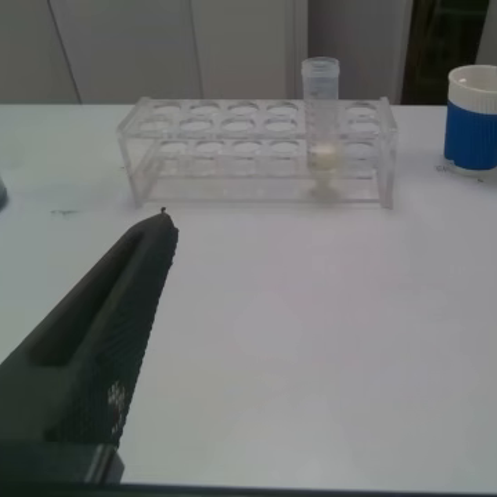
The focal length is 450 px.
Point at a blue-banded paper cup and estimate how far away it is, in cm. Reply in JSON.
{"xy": [485, 105], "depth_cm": 40.5}
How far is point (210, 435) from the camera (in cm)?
24.5
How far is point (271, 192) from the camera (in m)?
0.423
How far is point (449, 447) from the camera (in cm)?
23.9
